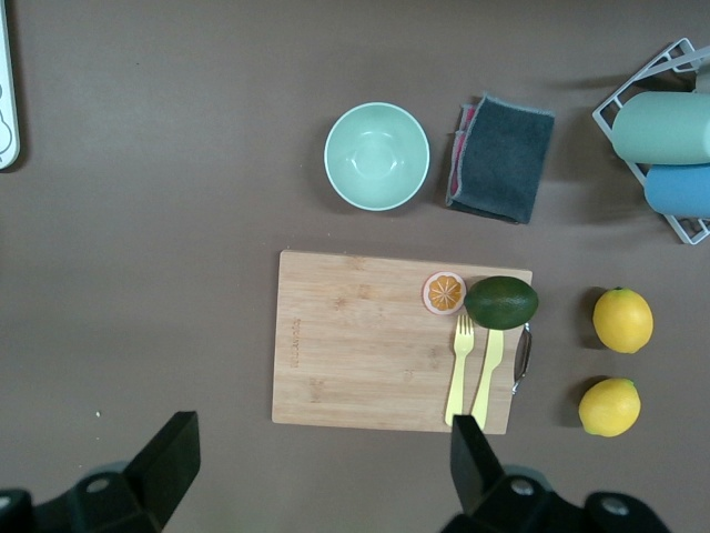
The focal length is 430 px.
> The orange slice — how wide is it in reality? (in cm) Tell me briefly.
From the image, the width of the orange slice is estimated at 5.4 centimetres.
> Camera distance of the orange slice? (in cm) Tell me briefly.
The distance between the lens and the orange slice is 55.8 centimetres.
> Give me the depth of the cutting board. (in cm) Tell me briefly.
Looking through the camera, the cutting board is about 57.6 centimetres away.
